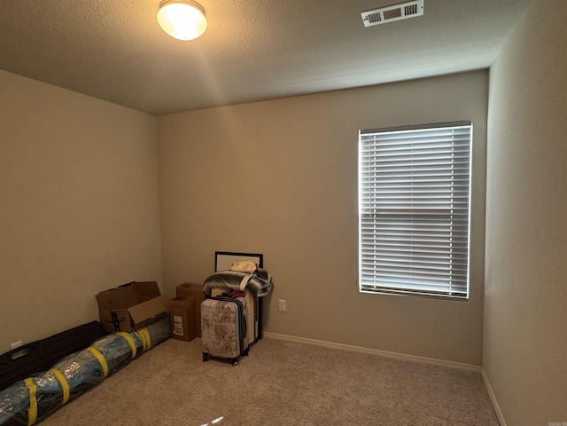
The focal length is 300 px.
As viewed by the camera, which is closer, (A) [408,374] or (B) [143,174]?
(A) [408,374]

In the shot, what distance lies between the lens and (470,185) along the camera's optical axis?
2.47m

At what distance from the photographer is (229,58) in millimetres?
2131

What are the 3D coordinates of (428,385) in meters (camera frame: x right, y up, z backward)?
(1.15, -1.36, -2.37)

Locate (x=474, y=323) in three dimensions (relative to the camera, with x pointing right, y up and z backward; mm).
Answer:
(1618, -935, -2539)

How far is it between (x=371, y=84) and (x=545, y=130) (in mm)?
1575

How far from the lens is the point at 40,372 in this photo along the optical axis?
7.52ft

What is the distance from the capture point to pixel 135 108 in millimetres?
3385

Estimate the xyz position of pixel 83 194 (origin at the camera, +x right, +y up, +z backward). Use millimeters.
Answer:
(-1930, 175, -2895)

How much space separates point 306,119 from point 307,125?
65mm

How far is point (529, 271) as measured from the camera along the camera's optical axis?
1.55 meters

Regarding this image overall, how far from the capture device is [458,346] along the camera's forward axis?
2590 mm

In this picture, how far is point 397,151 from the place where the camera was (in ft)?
8.83

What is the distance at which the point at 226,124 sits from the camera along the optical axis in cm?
330

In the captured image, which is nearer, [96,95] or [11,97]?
[11,97]

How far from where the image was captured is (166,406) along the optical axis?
85.8 inches

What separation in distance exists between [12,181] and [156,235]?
1.57 meters

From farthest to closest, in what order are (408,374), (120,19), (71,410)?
(408,374) > (71,410) > (120,19)

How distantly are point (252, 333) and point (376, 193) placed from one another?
183cm

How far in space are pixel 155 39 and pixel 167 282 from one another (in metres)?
2.83

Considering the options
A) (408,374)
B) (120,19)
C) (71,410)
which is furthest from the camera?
(408,374)

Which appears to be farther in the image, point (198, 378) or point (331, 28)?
point (198, 378)

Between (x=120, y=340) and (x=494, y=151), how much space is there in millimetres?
3457
